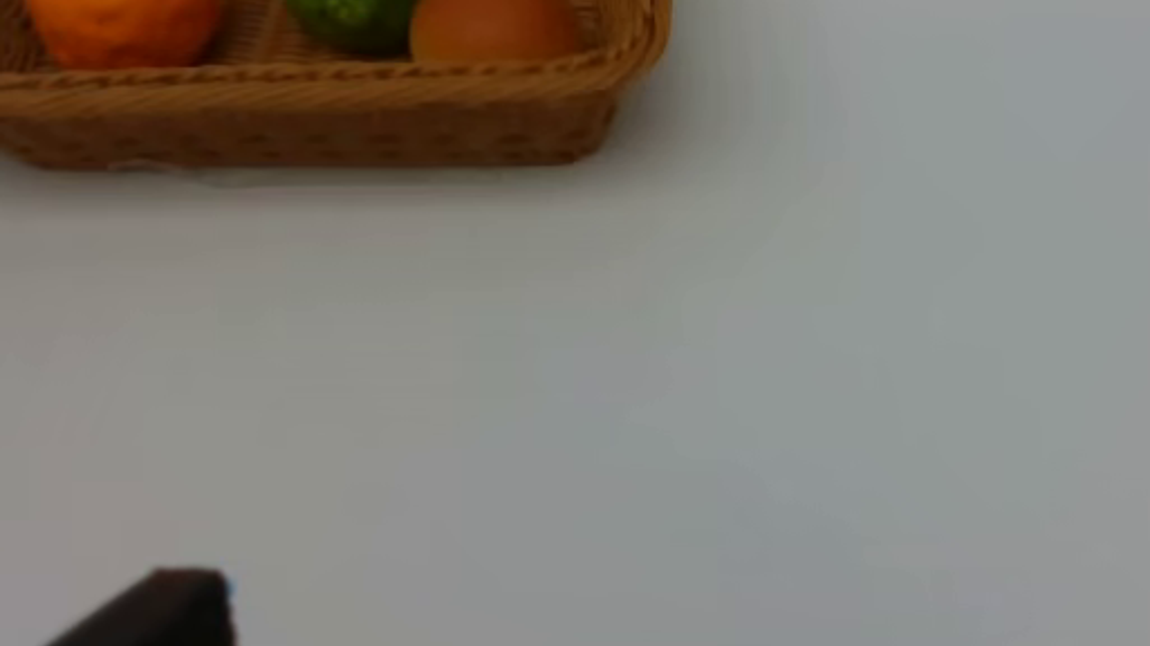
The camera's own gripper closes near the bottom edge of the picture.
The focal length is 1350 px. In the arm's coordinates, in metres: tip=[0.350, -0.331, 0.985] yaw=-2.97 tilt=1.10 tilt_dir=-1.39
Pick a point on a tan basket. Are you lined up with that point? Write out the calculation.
Tan basket: at (312, 124)
Where the gripper would land if lowered vertically: below the image
Offset right in the image ≈ -0.161 m
Offset up in the image ≈ 0.330 m
Image right, in the arm's axes = (cos(yaw), sin(yaw)) = (cos(-2.97), sin(-2.97)) = (-0.985, -0.171)
Image up, in the arm's axes = (-sin(yaw), cos(yaw)) = (0.171, -0.985)
Move = offset right * image right + offset up * image up = -0.161 * (-0.985, -0.171) + 0.330 * (0.171, -0.985) = (0.215, -0.298) m
Goal = tip + move = (0.350, -0.331) + (0.215, -0.298) = (0.565, -0.629) m
Distance to move = sqrt(0.215^2 + (-0.298)^2) = 0.367 m
Lined up (within 0.02 m)? 0.367 >= 0.02, so no
